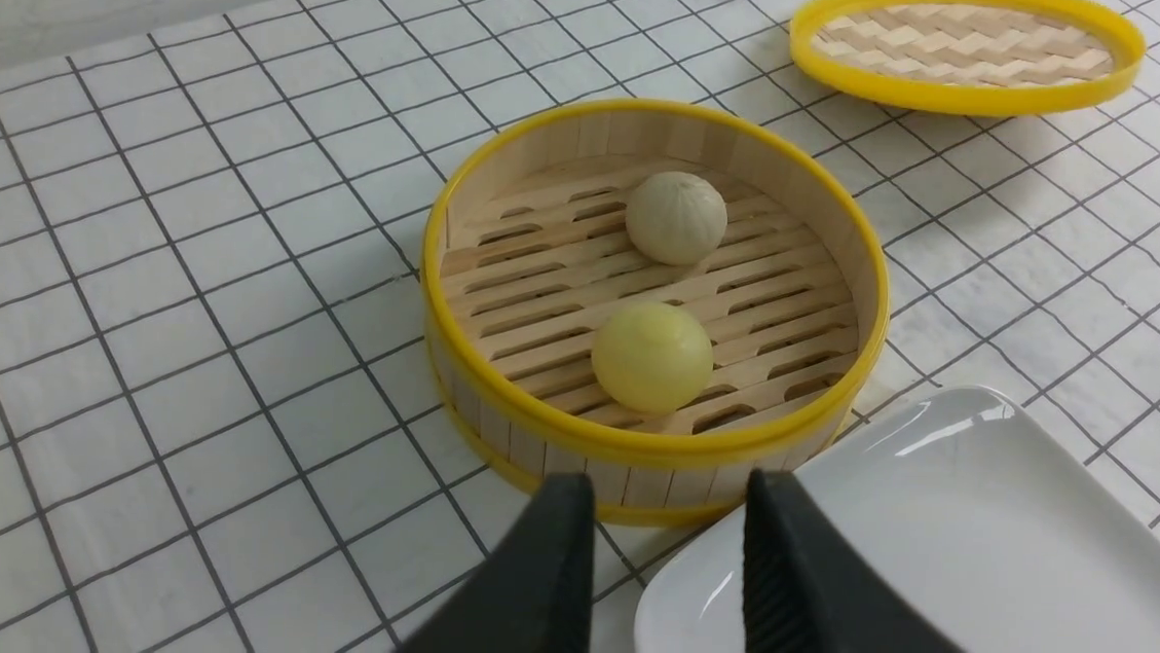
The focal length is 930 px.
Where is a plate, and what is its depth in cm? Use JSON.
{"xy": [970, 47], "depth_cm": 67.0}
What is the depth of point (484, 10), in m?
0.659
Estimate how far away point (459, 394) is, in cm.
41.9
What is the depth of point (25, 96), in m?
0.553
